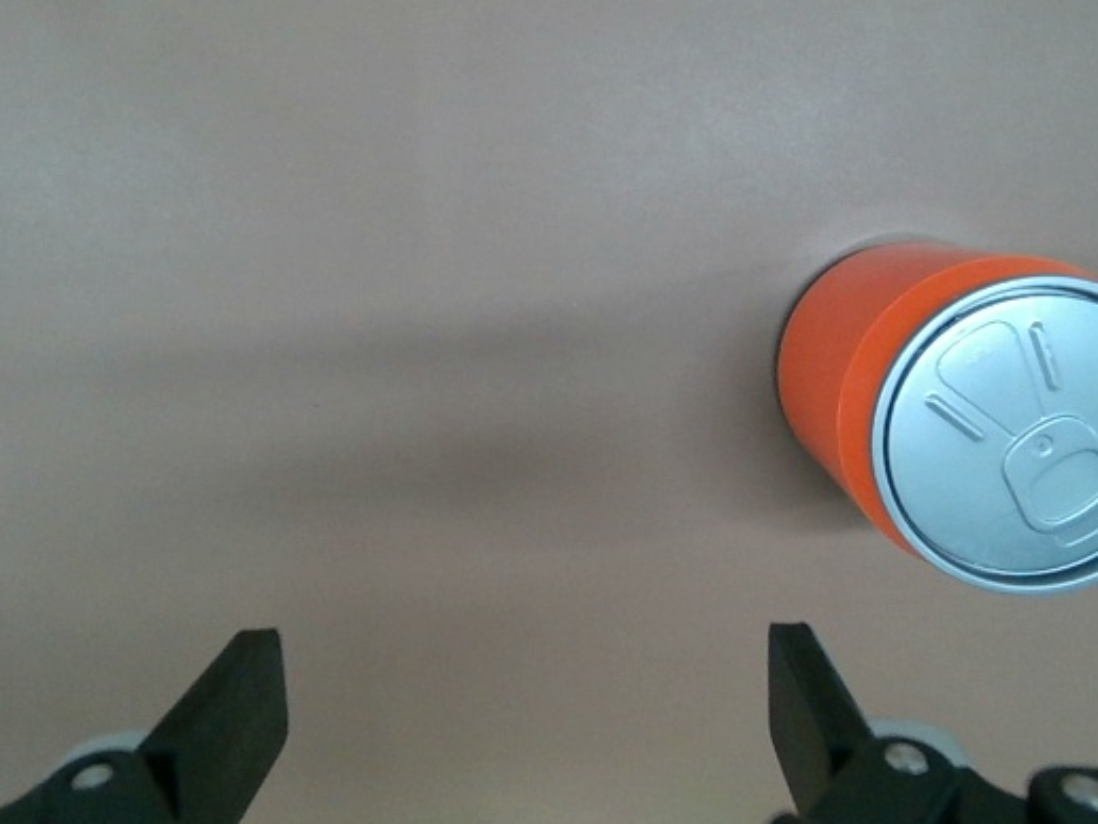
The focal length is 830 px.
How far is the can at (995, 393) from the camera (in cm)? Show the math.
True span: about 16.8 cm
Edges: (911, 553), (1065, 264)
Span in the image = sqrt((1065 - 911)^2 + (553 - 264)^2) = 327 px
Depth = focal length * true span / span in the image = 830 * 16.8 / 327 = 42.6 cm
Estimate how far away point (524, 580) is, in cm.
65.5
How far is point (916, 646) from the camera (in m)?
0.648
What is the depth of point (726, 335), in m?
0.620
